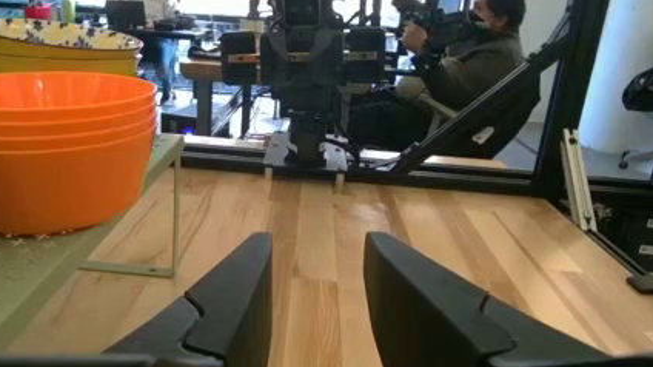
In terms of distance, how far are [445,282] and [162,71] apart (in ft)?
12.38

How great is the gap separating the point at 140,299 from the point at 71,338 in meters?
0.07

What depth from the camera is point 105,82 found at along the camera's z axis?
11.35 inches

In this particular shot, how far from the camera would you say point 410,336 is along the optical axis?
8.2cm

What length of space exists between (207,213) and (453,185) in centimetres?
37.9

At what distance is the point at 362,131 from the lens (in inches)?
89.71

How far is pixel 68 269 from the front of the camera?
0.22m

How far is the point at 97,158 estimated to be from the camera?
22.5 cm

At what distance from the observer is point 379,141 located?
228.3 cm

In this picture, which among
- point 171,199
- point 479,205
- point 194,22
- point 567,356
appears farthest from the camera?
point 194,22

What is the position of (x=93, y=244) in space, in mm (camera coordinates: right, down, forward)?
(-119, 31, 244)

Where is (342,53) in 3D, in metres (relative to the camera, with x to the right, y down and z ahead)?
(0.018, -0.151, 0.582)

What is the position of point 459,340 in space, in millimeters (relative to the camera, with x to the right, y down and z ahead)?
(17, 20, 67)

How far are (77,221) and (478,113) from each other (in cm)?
62.1

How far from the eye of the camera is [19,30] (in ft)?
1.22

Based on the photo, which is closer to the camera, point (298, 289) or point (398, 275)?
point (398, 275)

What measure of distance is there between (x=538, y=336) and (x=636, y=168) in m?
4.42

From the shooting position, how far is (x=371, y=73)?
0.59 m

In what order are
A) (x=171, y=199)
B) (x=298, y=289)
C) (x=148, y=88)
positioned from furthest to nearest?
(x=171, y=199) > (x=298, y=289) > (x=148, y=88)

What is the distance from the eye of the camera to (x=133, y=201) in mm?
269

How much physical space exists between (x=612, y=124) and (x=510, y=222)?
3.81m

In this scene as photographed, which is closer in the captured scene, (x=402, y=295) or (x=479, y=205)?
(x=402, y=295)

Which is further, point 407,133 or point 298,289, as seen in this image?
point 407,133
